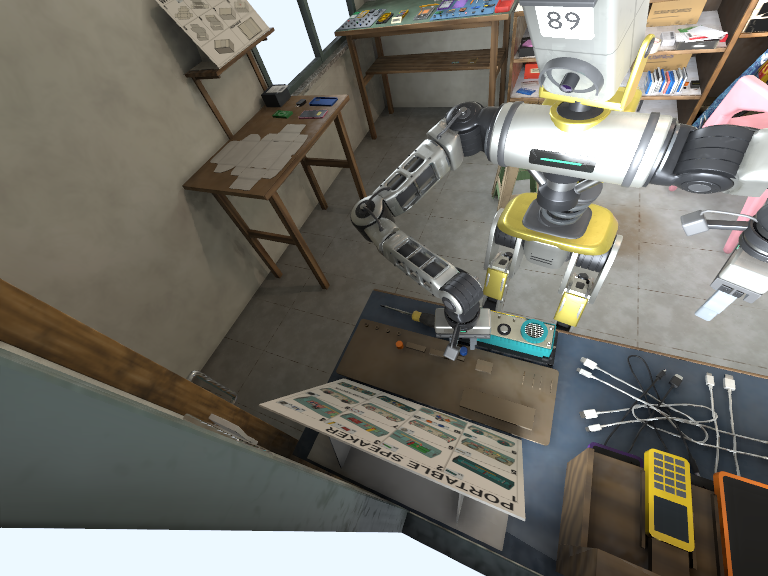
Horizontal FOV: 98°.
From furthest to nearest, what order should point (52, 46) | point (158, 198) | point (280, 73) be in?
point (280, 73) → point (158, 198) → point (52, 46)

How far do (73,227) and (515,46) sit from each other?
260.3 cm

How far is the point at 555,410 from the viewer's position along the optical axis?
70.7 centimetres

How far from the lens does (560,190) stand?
2.455ft

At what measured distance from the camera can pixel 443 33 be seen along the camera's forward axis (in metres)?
2.70

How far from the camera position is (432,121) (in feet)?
10.08

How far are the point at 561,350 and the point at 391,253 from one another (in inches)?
18.05

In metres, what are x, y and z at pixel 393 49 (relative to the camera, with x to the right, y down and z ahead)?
(0.083, -2.085, 2.939)

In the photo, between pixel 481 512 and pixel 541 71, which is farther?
pixel 481 512

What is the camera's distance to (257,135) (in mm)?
1810

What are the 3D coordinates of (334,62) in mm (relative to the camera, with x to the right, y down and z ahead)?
(-362, -1649, 2458)

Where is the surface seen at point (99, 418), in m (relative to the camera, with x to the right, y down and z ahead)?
(-0.122, 0.056, 0.144)

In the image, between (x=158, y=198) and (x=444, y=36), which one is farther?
(x=444, y=36)

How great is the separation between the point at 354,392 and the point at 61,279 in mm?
1350

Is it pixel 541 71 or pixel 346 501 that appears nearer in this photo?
pixel 346 501

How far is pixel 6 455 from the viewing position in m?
0.12

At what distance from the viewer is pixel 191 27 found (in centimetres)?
144.2

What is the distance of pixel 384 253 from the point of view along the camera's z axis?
708 millimetres

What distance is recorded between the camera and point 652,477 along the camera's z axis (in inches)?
19.32

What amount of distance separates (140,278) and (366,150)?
211.0cm

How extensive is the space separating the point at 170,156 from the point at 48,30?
53.2 centimetres

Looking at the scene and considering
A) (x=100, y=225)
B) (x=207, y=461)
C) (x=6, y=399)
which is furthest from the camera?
(x=100, y=225)

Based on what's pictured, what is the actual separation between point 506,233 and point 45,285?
1671 mm
